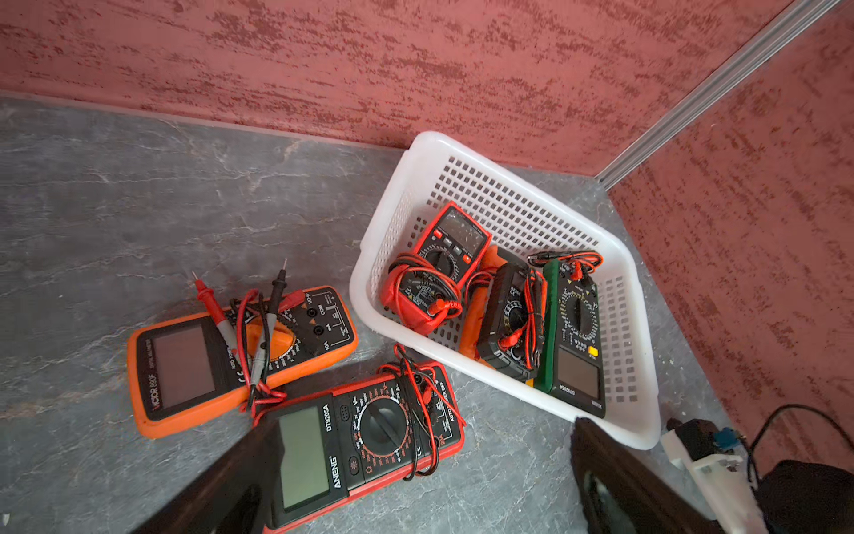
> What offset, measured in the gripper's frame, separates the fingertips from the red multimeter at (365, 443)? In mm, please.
It needs 52 mm left, 166 mm down and 109 mm forward.
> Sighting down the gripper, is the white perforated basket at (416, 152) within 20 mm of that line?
No
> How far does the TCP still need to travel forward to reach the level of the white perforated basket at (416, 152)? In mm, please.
Something like 310 mm.
